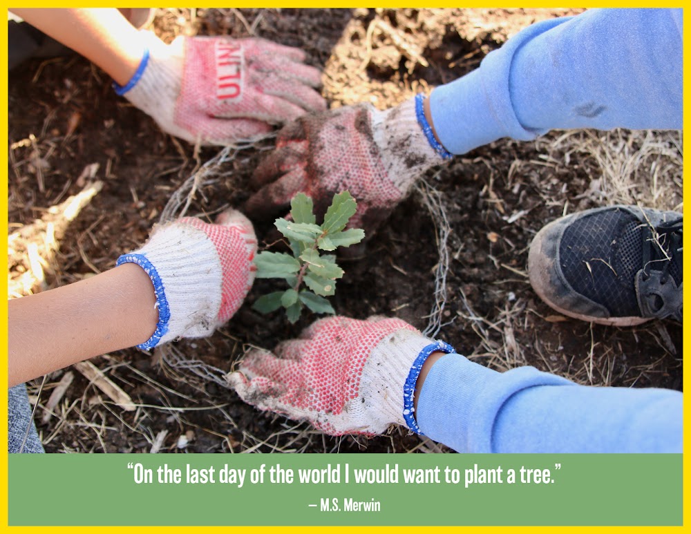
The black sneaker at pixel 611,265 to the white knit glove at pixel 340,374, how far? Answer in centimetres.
29.8 cm
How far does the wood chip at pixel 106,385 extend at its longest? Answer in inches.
2.8 in
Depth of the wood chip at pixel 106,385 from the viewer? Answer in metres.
0.751 m
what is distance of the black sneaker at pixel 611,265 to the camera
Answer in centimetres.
75.7 cm
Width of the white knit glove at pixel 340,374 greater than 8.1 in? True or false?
false
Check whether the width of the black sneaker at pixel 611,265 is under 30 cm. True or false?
true
